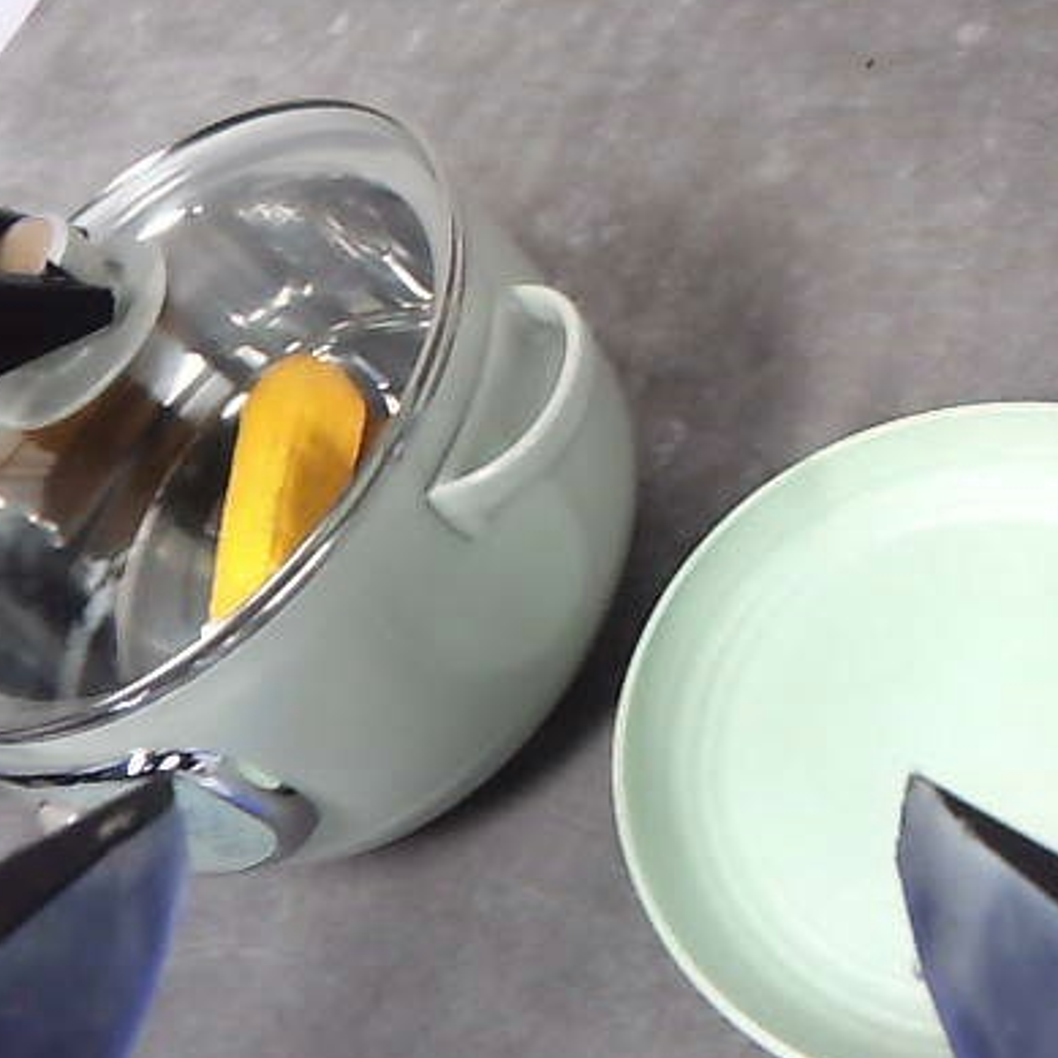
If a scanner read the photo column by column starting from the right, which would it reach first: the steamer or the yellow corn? The steamer
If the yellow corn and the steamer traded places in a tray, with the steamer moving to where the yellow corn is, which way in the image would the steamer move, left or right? Left
